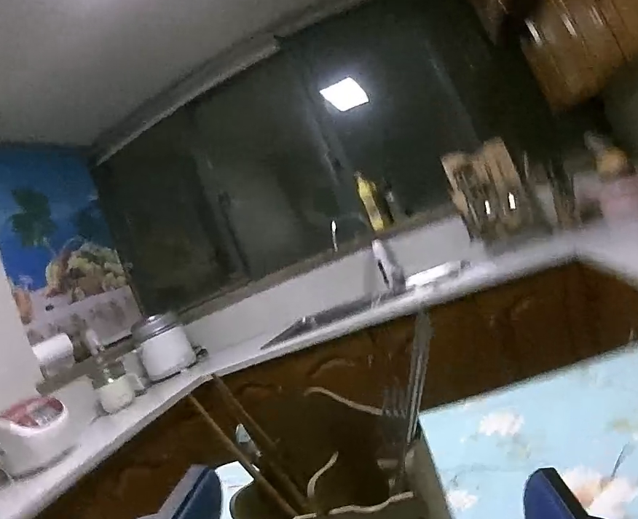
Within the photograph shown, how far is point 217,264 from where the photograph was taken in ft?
7.787

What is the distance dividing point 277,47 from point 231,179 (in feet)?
2.405

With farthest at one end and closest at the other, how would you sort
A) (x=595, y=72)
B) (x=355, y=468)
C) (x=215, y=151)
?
(x=215, y=151) > (x=595, y=72) > (x=355, y=468)

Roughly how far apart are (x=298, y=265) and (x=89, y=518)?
1412 millimetres

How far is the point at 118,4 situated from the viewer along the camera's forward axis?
1450 millimetres

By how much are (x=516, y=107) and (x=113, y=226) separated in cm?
222.7

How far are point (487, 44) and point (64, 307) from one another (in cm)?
235.7

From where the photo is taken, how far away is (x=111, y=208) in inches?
97.80

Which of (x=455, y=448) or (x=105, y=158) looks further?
(x=105, y=158)

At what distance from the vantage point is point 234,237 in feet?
7.667

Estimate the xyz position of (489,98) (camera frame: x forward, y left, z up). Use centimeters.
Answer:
(188.9, -75.4, 77.4)

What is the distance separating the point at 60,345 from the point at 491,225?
6.106ft

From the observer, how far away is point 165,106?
91.80 inches

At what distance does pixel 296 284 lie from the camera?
2.090 metres

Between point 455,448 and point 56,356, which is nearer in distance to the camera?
point 455,448

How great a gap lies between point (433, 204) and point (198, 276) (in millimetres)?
1286

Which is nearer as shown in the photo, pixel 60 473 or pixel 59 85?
pixel 60 473

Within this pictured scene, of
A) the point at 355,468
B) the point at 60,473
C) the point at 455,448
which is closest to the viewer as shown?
the point at 355,468

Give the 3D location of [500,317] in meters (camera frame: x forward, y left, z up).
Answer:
(1.330, -0.571, -0.170)

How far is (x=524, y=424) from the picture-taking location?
469 mm

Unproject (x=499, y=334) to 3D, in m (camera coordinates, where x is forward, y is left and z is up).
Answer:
(1.337, -0.572, -0.228)

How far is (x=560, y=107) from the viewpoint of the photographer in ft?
5.211

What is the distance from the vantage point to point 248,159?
228.5 cm
